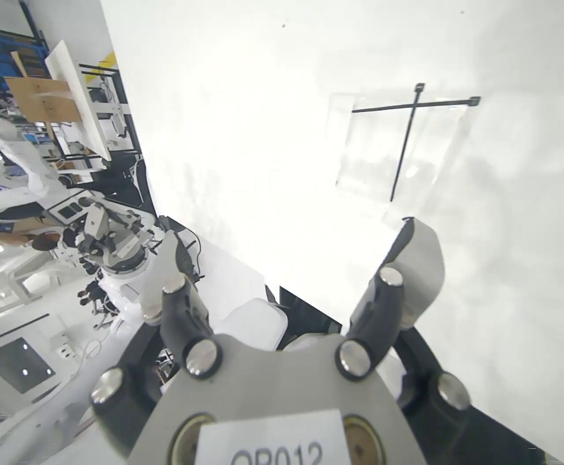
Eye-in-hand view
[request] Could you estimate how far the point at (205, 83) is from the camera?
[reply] Roughly 31.1 centimetres.
